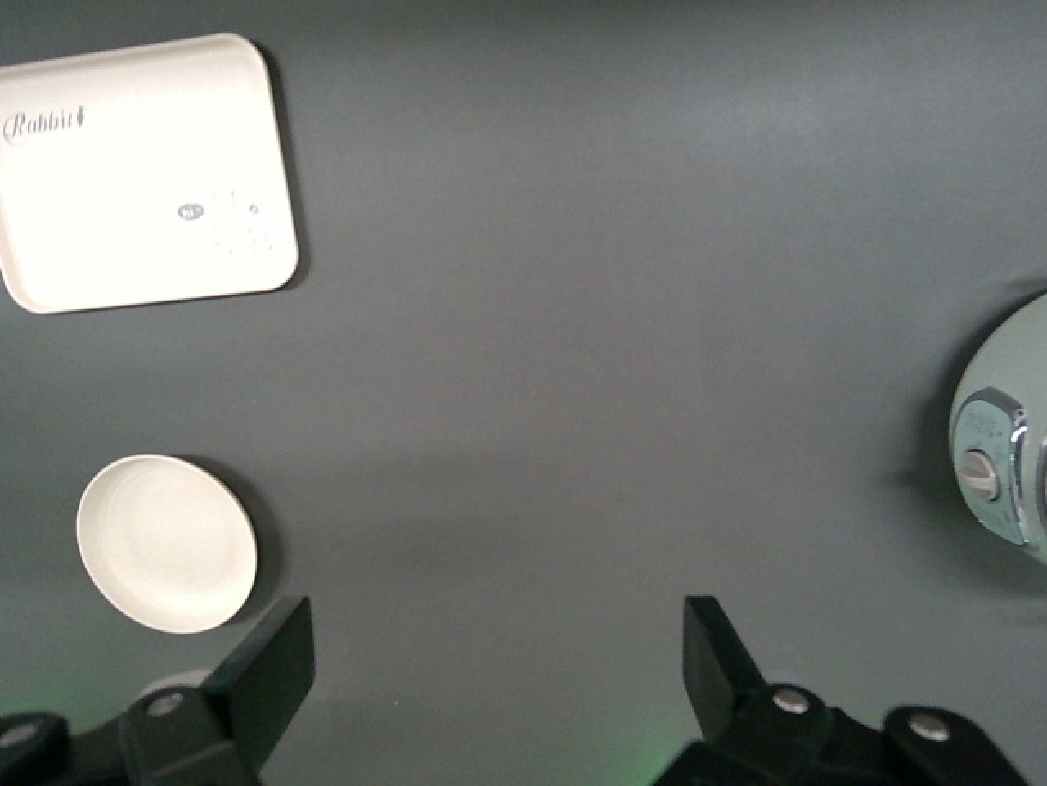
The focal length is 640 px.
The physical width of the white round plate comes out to 198mm.
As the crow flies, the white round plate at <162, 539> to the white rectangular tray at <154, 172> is 373mm.
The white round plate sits 670mm from the camera.
